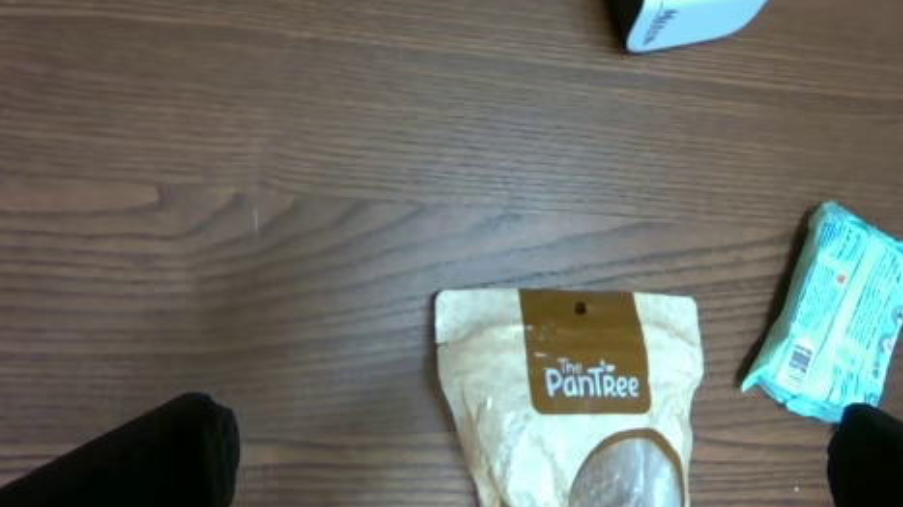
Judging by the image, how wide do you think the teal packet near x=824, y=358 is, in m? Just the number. 0.071
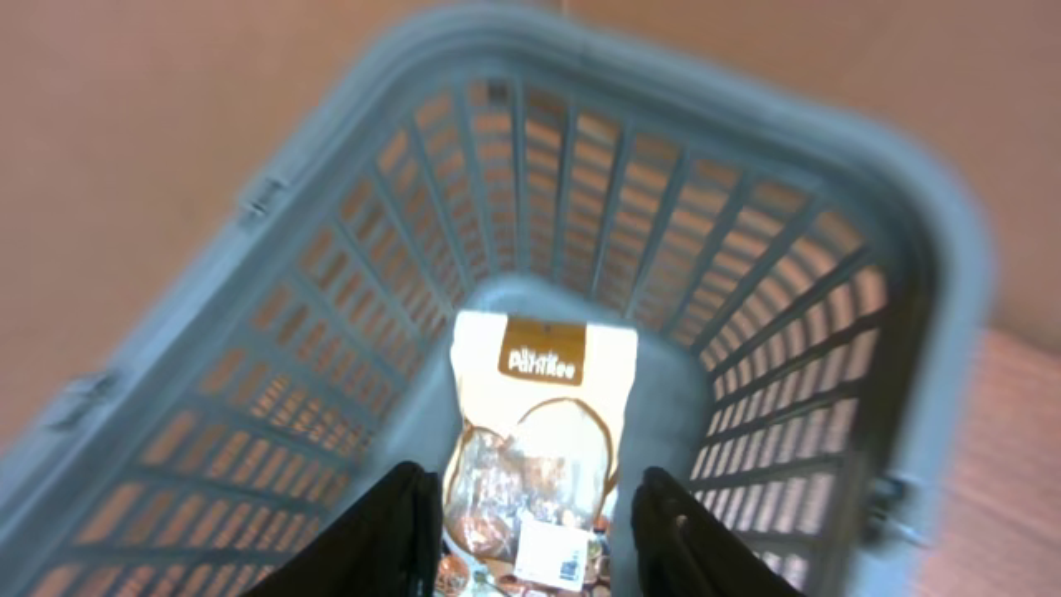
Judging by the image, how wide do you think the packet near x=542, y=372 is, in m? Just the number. 0.127
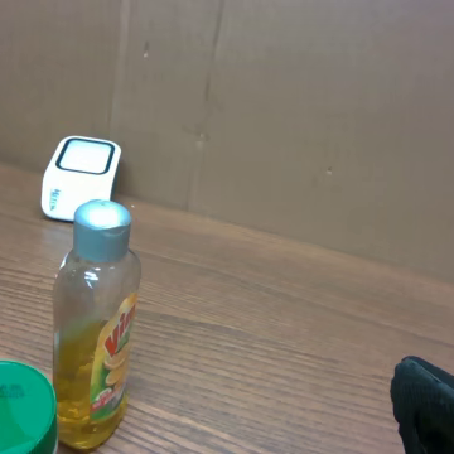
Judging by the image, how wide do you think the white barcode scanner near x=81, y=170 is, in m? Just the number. 0.090
